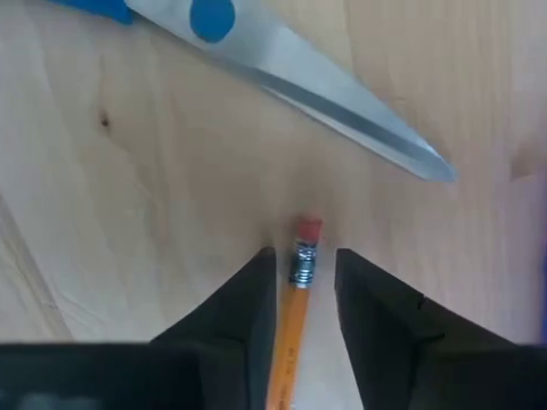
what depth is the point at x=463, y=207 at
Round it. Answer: 11 centimeters.
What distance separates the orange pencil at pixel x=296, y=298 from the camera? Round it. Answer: 11 centimeters.
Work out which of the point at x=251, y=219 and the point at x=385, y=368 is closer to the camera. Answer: The point at x=385, y=368.
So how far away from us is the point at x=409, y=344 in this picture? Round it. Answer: 6 centimeters.
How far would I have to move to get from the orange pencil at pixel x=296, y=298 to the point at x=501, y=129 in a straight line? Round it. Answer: 8 centimeters.
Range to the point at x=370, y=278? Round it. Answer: 8 centimeters.
